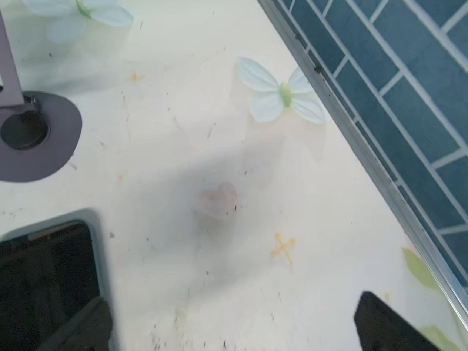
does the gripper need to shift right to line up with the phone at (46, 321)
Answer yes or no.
no
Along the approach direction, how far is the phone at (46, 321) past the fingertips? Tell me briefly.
Looking down the gripper's axis, the fingertips are behind the phone at (46, 321) by 4.2 cm.
